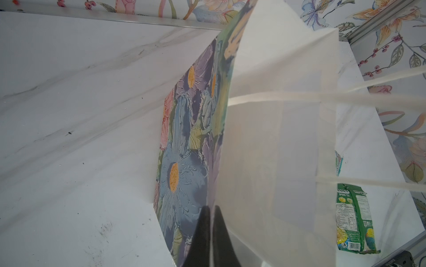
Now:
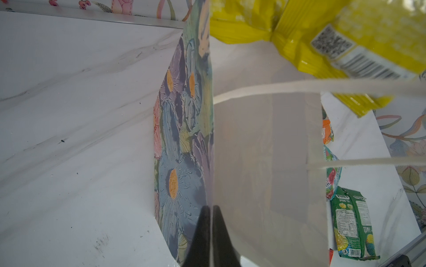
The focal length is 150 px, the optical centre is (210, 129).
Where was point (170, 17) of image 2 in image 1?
[172, 16]
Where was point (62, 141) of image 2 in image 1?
[70, 133]
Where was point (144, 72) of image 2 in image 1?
[146, 69]
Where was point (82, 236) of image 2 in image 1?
[87, 221]
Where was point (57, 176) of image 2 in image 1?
[65, 165]
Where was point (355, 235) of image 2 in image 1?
[355, 229]
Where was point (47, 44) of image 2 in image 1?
[55, 42]
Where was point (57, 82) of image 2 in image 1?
[64, 78]
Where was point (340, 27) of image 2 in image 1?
moved
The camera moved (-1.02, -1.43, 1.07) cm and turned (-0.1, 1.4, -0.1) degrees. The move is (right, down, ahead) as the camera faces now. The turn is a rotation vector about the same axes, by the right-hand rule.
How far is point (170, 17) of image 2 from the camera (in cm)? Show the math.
In image 1: (172, 16)
Lens distortion: small, but non-square pixels can throw off triangulation
Estimated depth ≈ 42.8 cm
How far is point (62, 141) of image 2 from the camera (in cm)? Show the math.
In image 1: (70, 133)
Lens distortion: small
With the camera's turn undone = (70, 133) rotated by (0.1, -1.4, 0.1) degrees = (63, 133)
Shift in y = 133 − 141 = -8 px, too small to triangulate
Estimated depth ≈ 27.5 cm
